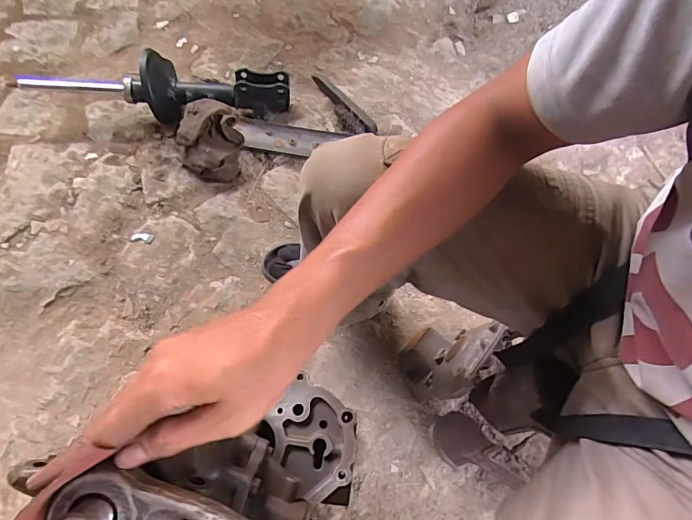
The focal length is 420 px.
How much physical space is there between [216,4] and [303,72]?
0.351 metres

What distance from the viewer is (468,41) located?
119.3 cm

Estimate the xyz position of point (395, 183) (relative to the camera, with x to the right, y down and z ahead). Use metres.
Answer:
(0.035, -0.054, 0.301)

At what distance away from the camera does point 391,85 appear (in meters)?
1.115

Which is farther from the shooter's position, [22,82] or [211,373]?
[22,82]

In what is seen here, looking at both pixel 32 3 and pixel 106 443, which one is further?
pixel 32 3

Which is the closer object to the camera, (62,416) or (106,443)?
(106,443)

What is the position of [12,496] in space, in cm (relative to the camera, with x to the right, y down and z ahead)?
(-54.1, 38.3, 68.4)

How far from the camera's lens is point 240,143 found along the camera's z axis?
94.4 cm

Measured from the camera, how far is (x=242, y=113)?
1036mm

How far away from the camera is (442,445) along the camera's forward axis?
0.705m

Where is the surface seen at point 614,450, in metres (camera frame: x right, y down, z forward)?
(0.231, 0.164, 0.364)

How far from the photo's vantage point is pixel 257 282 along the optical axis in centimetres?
84.4

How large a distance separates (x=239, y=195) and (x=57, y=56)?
655mm

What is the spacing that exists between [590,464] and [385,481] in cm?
42.5

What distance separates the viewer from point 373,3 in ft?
4.082

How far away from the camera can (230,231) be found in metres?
0.894

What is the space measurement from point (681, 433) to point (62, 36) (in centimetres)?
146.7

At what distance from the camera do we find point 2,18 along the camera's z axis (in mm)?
1130

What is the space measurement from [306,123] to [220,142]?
0.223 m

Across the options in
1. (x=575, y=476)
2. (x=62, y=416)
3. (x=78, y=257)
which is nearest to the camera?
(x=575, y=476)

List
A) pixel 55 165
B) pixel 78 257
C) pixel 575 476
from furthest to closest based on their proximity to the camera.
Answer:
1. pixel 55 165
2. pixel 78 257
3. pixel 575 476

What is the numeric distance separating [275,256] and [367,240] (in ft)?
1.848
